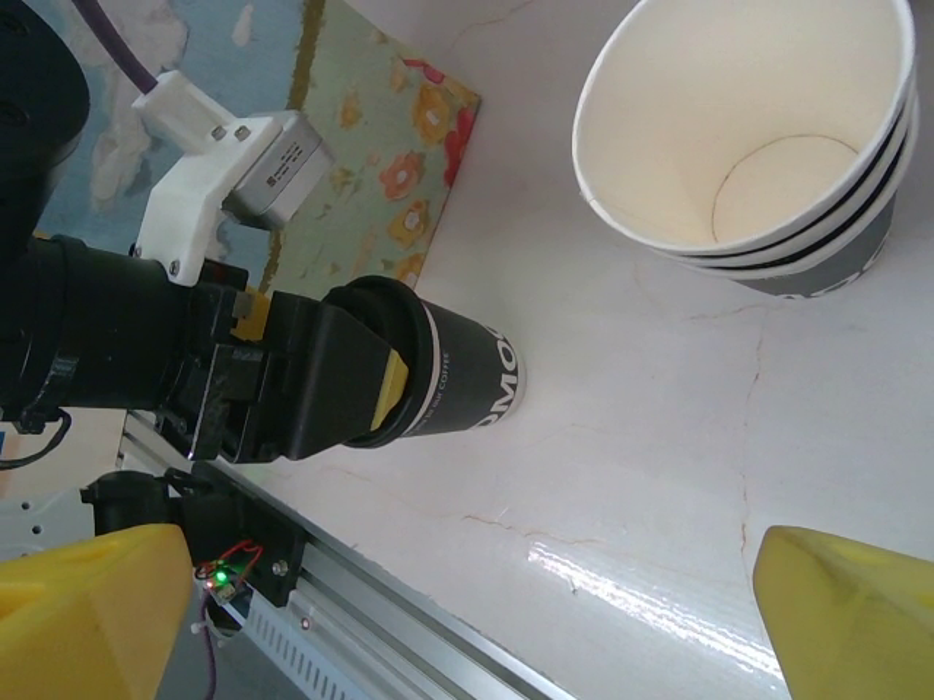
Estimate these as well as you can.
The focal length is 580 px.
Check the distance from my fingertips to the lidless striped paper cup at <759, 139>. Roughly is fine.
Estimated at 23 cm.
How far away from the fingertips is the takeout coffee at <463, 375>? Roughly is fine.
Roughly 20 cm.
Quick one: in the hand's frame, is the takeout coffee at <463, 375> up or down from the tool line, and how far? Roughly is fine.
It's 7 cm down in the gripper's frame.
